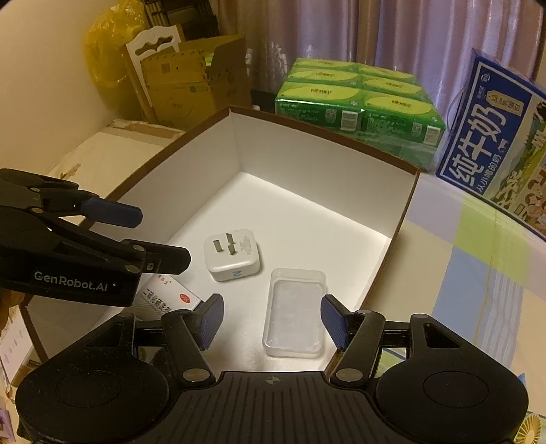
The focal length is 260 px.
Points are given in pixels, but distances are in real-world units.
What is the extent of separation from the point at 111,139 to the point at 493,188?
144.7cm

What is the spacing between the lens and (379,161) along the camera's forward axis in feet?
0.799

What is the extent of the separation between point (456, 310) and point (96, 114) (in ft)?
5.327

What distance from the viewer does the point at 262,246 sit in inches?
12.28

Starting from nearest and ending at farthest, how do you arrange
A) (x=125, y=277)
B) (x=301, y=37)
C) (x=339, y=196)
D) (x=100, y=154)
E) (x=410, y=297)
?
(x=125, y=277)
(x=410, y=297)
(x=339, y=196)
(x=100, y=154)
(x=301, y=37)

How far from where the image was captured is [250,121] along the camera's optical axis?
0.309 meters

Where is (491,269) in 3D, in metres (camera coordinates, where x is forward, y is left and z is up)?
(0.263, -0.303, -0.061)

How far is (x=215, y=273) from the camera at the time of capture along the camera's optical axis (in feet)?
0.883

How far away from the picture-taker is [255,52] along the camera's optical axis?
1.384m

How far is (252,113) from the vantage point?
11.73 inches

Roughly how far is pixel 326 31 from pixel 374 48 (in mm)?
288

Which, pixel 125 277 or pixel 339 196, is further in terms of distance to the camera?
pixel 339 196

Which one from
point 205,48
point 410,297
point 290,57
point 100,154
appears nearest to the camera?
point 410,297

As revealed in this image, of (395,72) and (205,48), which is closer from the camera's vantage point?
(395,72)

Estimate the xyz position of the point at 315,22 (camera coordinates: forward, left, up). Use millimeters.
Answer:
(1075, -221, 1062)

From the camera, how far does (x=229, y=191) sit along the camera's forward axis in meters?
0.371

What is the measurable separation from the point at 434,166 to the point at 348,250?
23.5 cm

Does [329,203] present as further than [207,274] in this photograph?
Yes

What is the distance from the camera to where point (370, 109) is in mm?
333

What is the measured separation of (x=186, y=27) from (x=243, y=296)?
5.523 ft

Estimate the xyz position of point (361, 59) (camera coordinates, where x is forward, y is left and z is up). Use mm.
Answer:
(1047, -428, 802)

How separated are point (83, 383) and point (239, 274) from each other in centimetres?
23.7

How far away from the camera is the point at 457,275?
0.267 metres
